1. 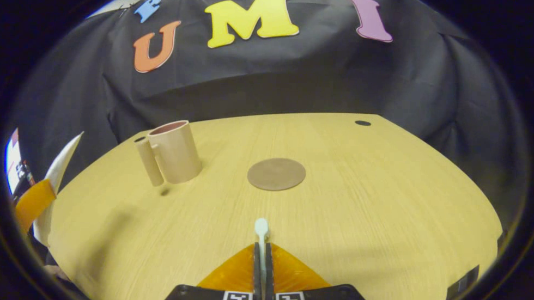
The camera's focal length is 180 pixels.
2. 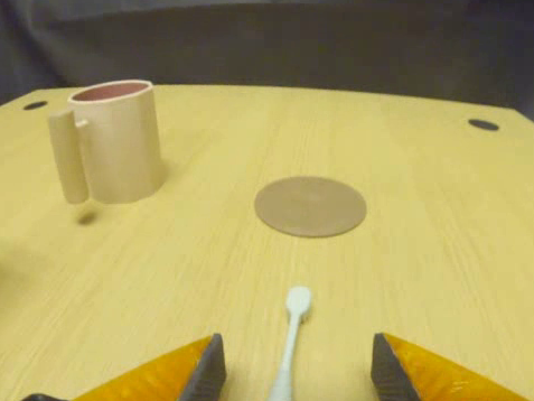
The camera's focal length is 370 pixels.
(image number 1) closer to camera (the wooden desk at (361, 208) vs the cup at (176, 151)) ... the wooden desk
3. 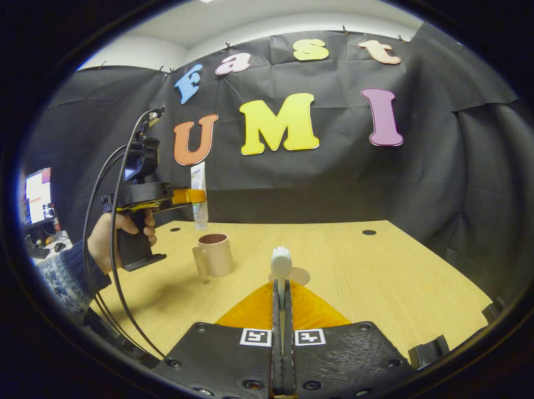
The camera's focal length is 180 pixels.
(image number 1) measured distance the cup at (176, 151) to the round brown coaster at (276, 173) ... 0.17 meters
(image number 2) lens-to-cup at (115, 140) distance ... 0.26 meters
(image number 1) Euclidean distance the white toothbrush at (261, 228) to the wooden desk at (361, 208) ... 0.13 meters
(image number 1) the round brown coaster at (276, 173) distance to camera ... 0.28 meters
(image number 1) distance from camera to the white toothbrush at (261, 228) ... 0.16 meters
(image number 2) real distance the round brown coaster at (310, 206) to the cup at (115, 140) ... 0.17 meters
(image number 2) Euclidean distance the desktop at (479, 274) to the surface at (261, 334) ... 0.16 meters
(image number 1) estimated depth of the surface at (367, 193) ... 0.21 meters
